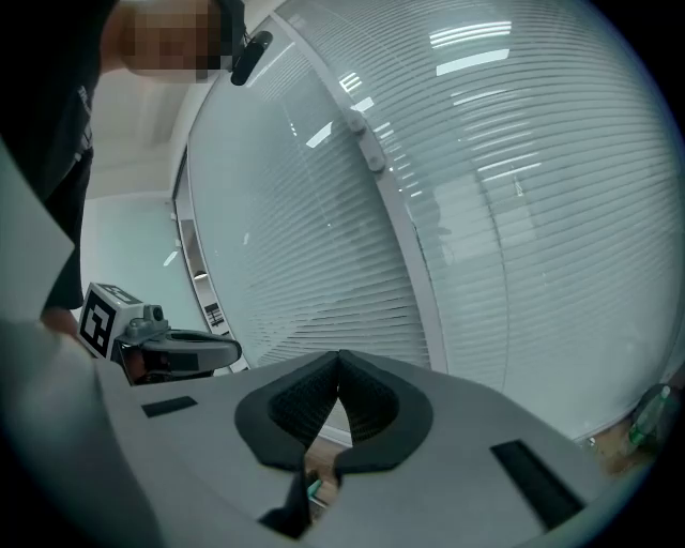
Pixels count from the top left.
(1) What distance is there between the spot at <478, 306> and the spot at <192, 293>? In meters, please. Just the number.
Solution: 2.272
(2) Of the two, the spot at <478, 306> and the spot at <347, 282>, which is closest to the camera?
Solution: spot at <478, 306>
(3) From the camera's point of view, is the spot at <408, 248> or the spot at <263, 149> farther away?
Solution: spot at <263, 149>
